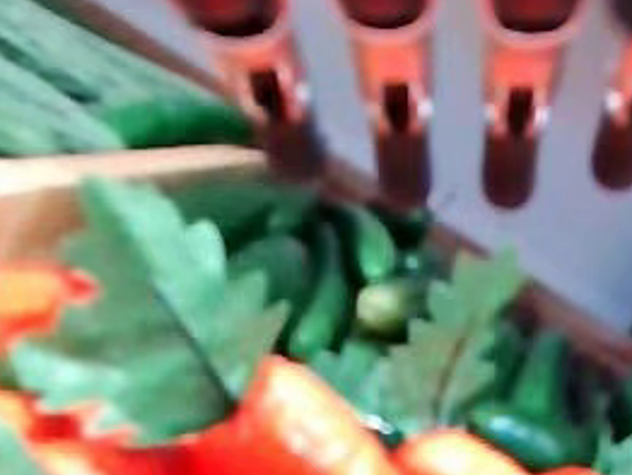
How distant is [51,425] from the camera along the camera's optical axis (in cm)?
12.8

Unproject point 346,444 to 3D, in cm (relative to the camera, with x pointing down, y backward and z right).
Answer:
(3.6, -12.4, 0.5)

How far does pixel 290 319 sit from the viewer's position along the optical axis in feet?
0.872

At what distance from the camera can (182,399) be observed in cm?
13.2

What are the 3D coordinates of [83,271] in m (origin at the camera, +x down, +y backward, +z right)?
(0.007, -0.147, -0.041)

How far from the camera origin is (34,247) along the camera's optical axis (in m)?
0.225

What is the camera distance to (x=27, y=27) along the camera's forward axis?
1.185 ft

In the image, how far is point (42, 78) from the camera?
34.6 cm

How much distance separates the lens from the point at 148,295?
5.60 inches

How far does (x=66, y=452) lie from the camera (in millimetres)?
123

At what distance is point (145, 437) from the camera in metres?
0.128
